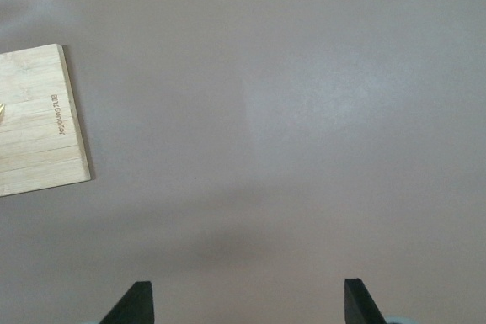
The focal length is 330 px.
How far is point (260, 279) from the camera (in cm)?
57.9
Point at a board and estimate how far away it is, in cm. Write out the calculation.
Position in the image: (42, 146)
Edges: (20, 51), (45, 187)
Apparent size = sqrt((45 - 20)^2 + (187 - 51)^2) = 138 px
Actual size ≈ 23.2 cm
Distance = focal length * actual size / apparent size = 330 * 23.2 / 138 = 55.5 cm
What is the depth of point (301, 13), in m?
0.54
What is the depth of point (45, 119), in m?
0.54
